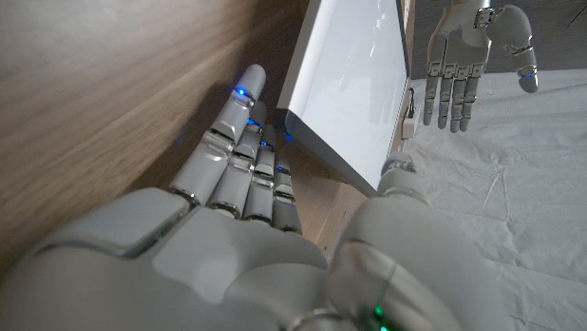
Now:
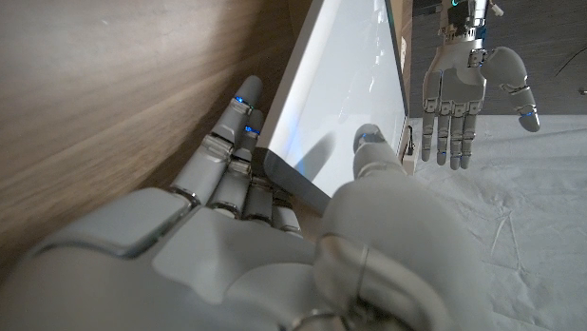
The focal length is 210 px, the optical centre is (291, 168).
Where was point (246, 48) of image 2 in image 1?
[257, 15]
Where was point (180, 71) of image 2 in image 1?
[203, 41]
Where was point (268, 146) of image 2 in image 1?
[288, 107]
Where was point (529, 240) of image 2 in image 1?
[519, 194]
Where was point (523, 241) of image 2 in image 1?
[514, 195]
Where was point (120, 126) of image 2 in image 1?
[160, 94]
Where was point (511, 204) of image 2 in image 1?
[506, 162]
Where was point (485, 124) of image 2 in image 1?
[488, 82]
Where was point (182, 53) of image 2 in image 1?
[203, 23]
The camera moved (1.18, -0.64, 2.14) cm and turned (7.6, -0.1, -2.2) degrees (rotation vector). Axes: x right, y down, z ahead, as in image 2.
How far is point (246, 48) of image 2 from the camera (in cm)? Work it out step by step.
In image 1: (257, 15)
Lens distortion: small, but non-square pixels can throw off triangulation
Depth ≈ 17.0 cm
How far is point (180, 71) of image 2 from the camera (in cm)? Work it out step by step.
In image 1: (203, 41)
Lens distortion: small, but non-square pixels can throw off triangulation
Depth ≈ 13.1 cm
